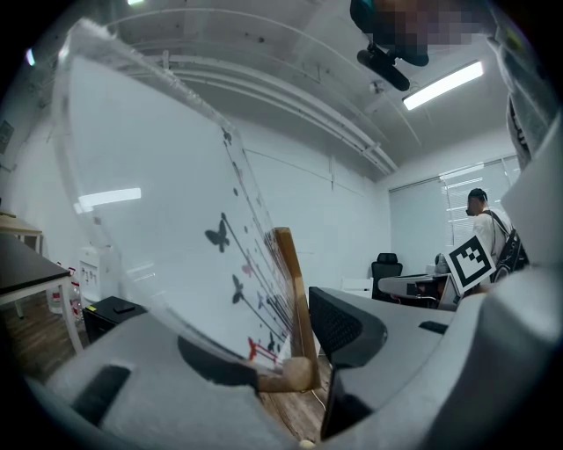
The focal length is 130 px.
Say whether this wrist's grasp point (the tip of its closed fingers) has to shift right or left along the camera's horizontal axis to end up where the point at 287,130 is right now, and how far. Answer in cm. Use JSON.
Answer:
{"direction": "right", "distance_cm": 8.3}

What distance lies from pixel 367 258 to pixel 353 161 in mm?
1925

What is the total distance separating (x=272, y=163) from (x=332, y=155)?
4.108ft

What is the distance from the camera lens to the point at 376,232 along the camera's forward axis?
2340mm

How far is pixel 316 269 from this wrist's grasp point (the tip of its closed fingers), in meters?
1.641

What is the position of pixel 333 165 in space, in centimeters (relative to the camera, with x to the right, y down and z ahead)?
(88.8, -98.9, 205.1)

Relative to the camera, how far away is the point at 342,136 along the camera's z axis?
1705mm

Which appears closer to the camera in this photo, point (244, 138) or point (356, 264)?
point (244, 138)

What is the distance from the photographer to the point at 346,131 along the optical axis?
5.357 feet

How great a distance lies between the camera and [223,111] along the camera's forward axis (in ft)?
4.523

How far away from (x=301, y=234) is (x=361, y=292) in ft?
3.096

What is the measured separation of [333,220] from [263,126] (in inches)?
65.93

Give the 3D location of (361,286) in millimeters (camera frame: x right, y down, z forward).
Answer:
(869, 677, 1242)

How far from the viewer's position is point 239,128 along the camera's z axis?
1.441 m

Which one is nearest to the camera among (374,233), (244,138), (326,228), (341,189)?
(244,138)

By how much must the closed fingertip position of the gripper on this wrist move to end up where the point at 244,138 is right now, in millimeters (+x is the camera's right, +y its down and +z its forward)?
(-458, -1122, 1345)

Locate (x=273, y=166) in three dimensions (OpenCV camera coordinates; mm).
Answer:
(-99, -710, 1555)

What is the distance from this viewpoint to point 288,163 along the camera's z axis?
65.47 inches

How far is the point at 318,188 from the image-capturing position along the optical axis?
1.804 metres

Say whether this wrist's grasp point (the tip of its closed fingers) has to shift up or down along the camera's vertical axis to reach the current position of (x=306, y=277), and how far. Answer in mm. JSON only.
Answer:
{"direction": "down", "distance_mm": 594}

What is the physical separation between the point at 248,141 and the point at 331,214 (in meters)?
1.488

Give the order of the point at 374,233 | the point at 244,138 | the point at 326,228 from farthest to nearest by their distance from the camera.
the point at 374,233 > the point at 326,228 > the point at 244,138

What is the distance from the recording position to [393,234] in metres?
2.070

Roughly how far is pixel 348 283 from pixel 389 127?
2869 mm

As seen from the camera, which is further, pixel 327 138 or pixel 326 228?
pixel 327 138

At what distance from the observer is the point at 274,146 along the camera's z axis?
5.310ft

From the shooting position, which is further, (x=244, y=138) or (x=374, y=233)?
(x=374, y=233)
